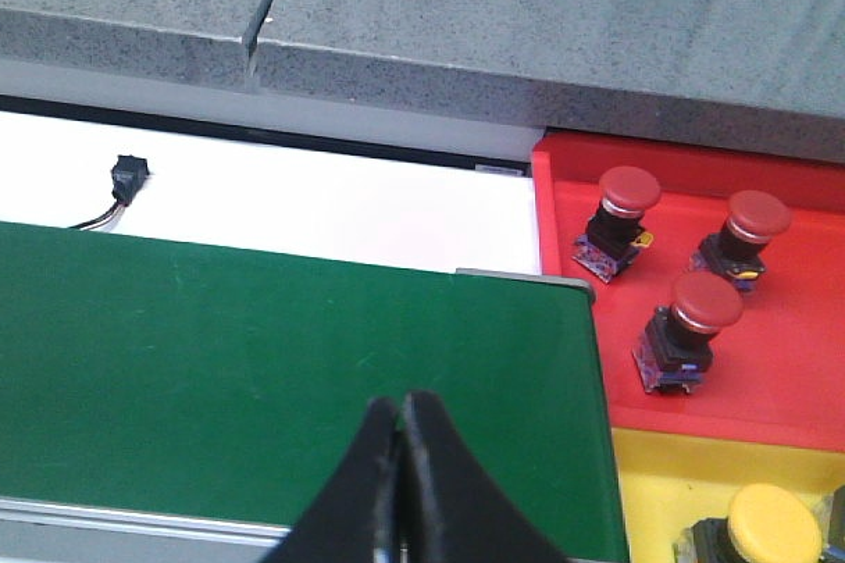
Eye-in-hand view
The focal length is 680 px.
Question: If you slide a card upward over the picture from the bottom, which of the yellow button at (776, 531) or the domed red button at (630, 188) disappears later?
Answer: the domed red button

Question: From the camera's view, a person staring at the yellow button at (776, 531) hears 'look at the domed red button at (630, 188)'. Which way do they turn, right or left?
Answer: left

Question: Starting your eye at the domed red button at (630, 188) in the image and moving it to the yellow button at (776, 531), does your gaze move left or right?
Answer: right

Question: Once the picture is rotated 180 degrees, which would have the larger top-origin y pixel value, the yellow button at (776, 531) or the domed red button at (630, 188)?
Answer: the domed red button

